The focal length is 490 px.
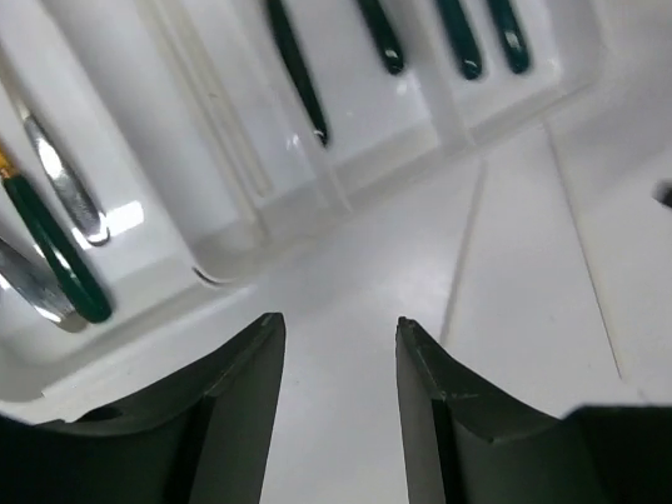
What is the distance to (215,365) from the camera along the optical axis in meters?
0.10

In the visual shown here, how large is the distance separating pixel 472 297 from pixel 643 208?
0.527 ft

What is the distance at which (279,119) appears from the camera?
27.1cm

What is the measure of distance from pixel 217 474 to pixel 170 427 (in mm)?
22

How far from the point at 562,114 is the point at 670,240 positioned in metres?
0.15

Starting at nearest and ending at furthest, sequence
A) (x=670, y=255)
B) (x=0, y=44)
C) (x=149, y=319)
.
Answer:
(x=0, y=44) < (x=149, y=319) < (x=670, y=255)

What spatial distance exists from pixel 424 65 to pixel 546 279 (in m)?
0.17

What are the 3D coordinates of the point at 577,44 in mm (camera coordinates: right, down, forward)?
(149, -128, 301)

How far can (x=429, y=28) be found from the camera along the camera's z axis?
0.940ft

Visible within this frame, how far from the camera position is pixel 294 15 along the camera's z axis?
0.26m

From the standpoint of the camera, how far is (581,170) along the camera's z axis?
344 millimetres

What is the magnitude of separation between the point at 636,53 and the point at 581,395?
261mm

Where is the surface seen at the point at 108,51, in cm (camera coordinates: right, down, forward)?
(-10.9, -9.6, 24.2)

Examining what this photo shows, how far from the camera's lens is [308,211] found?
0.28m

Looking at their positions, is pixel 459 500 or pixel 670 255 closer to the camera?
pixel 459 500

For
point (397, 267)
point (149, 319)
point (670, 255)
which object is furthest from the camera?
point (670, 255)

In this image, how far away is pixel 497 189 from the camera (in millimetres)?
326

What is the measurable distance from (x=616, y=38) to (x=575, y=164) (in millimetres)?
89

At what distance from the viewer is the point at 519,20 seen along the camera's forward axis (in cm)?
30.5

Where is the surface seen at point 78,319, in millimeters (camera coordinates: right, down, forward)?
(-133, 35, 258)

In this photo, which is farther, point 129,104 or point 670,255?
point 670,255

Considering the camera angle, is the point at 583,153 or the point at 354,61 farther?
the point at 583,153

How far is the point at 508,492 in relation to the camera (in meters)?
0.05
